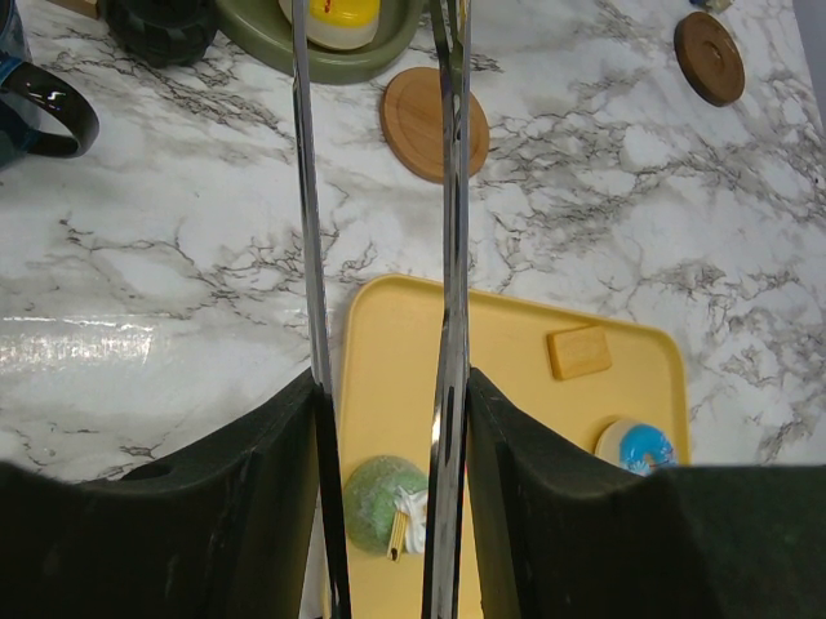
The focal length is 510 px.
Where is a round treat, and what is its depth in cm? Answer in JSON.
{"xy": [371, 489], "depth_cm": 27.9}
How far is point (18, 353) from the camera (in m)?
0.238
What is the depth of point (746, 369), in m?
0.501
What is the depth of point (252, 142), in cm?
31.0
